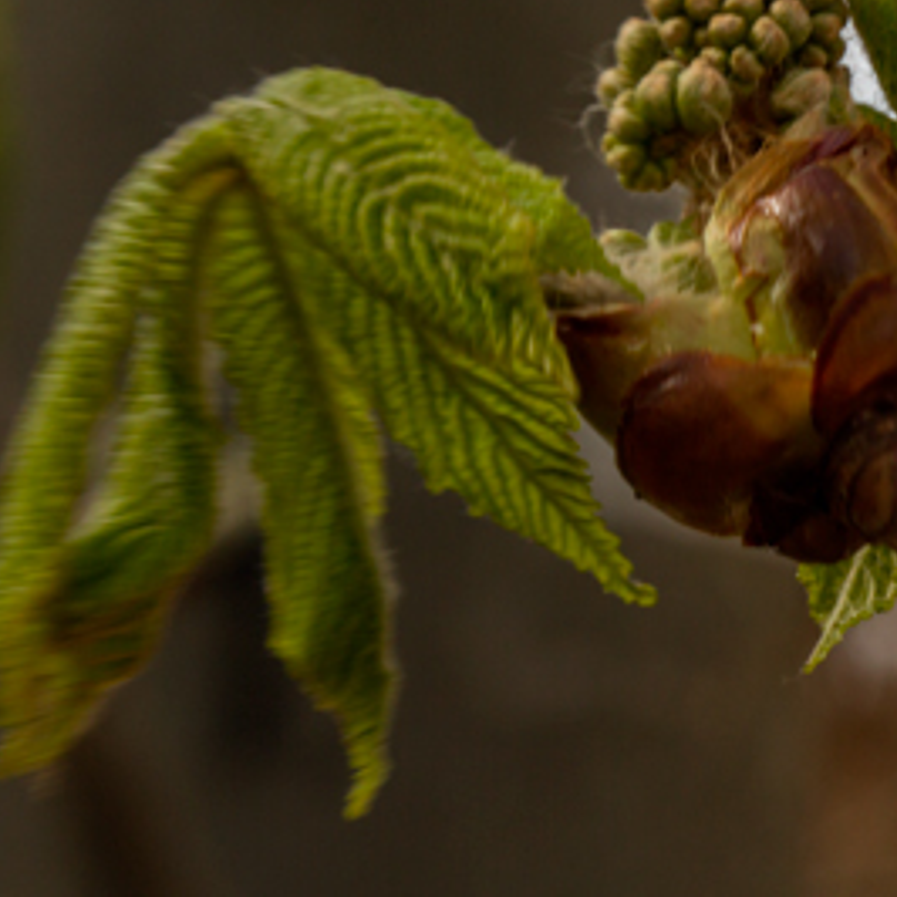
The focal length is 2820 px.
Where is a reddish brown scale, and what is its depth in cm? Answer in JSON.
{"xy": [716, 436], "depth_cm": 20.4}
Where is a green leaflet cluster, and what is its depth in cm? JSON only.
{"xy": [315, 375], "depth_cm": 22.5}
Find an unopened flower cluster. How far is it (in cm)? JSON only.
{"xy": [726, 21], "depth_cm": 21.6}
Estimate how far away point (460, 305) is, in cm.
20.8
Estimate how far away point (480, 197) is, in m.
0.210
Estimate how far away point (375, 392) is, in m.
0.224
